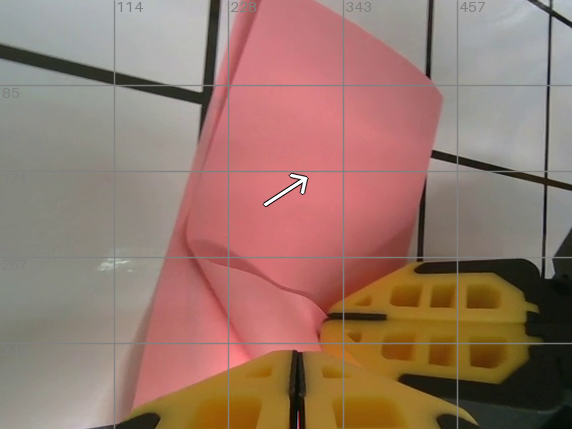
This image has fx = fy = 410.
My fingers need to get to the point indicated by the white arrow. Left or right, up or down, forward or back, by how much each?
right 0.3 cm, up 2.1 cm, forward 7.1 cm
